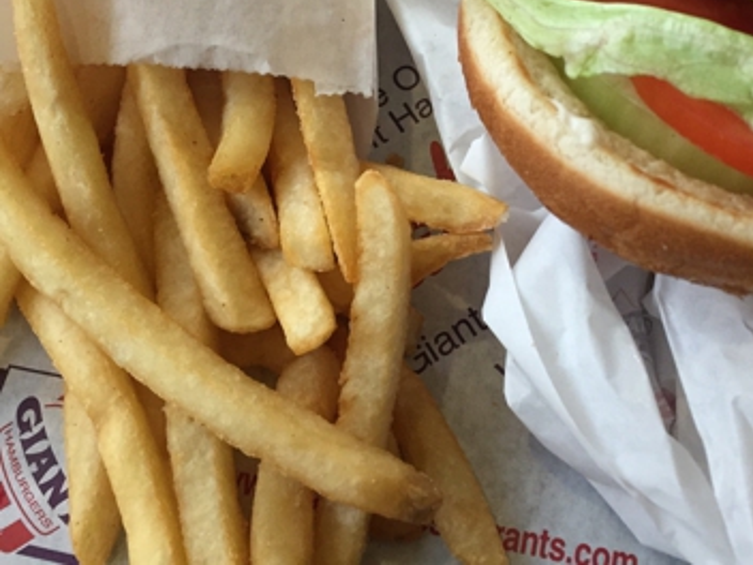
### the depth at the french fry at pixel (200,202) (millimeters)?
296 millimetres

### What's the camera's distance to the lettuce leaf at pixel (625,31) (millimeters)?
253 millimetres

### Who's farther from the camera here, pixel (747,140) or pixel (514,332)?
pixel (514,332)

### How far is it from the lettuce leaf at pixel (625,31) over to the french fry at pixel (200,202) (millimeters)?
100 millimetres

### Pixel (292,159) is how far from the camera (millimeters)?
315 millimetres

